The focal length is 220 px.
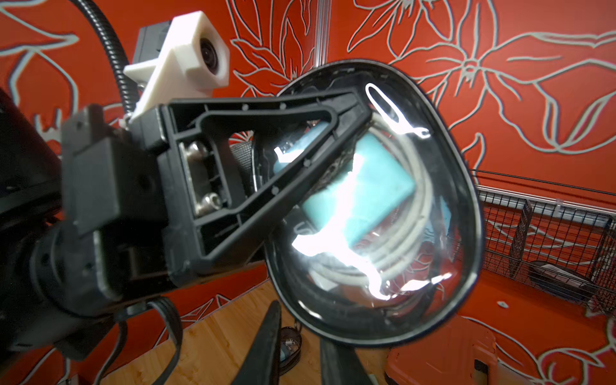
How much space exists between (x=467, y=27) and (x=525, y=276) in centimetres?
51.1

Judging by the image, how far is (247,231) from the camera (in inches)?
3.20

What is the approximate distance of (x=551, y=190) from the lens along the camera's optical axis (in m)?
0.449

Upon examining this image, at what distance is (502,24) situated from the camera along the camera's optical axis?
45.5 centimetres

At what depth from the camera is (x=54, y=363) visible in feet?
1.430

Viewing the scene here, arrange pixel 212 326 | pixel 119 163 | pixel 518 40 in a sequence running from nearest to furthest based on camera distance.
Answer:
pixel 119 163 < pixel 518 40 < pixel 212 326

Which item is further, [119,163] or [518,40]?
[518,40]

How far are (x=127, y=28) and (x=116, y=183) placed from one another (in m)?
0.507

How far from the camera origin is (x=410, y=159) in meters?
0.085

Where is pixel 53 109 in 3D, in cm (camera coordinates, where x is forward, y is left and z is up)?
(35.8, 41.3, 12.1)

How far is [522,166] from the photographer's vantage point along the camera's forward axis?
0.473 metres

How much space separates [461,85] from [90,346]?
722mm

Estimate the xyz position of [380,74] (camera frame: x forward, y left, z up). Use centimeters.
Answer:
(9.0, -3.3, 4.4)

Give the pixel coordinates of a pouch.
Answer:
[447, 286]

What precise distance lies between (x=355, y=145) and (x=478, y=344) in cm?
69.7

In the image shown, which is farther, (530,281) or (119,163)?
(530,281)

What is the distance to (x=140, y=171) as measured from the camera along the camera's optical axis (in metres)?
0.080

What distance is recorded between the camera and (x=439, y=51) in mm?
538
